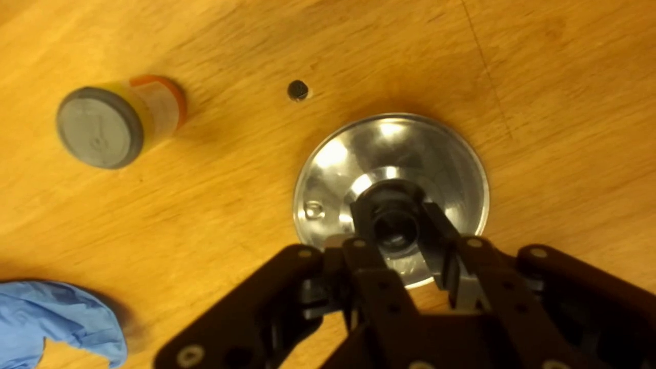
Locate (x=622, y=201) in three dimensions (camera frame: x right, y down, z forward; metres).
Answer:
(0.148, 0.007, 0.190)

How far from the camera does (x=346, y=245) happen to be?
0.126 metres

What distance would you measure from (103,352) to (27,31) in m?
0.167

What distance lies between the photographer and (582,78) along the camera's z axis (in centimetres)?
16.9

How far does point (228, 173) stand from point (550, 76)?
0.157 meters

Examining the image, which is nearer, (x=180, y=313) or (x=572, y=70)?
(x=572, y=70)

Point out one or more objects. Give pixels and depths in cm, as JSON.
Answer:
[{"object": "silver lid", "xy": [405, 154], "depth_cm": 17.4}]

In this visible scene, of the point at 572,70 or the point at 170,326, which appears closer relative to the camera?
the point at 572,70

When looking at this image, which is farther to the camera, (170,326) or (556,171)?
(170,326)

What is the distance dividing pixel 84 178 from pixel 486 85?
20.0 centimetres

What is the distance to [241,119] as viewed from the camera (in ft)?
0.584

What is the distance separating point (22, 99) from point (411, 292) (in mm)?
217

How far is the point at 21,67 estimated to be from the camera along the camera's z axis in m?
0.171

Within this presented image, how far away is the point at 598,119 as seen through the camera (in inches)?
6.89

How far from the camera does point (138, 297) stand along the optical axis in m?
0.216

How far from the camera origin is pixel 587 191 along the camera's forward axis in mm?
188

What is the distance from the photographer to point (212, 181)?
0.189 metres

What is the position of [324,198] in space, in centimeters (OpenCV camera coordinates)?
(-0.2, 0.6, 18.2)
